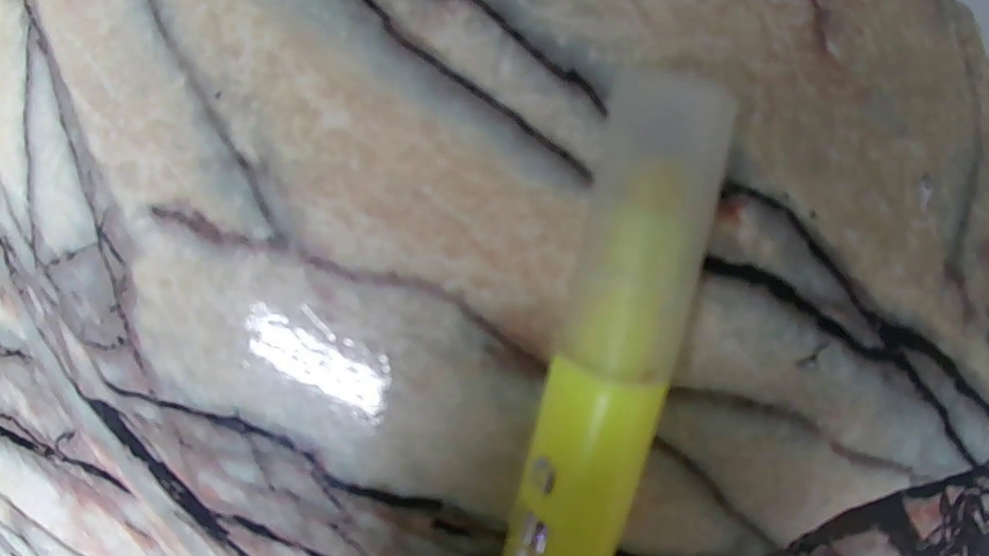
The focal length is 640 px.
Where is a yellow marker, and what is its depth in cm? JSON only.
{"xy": [668, 127], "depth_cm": 7.8}
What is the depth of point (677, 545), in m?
0.09
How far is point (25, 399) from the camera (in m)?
0.09
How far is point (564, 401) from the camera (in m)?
0.08
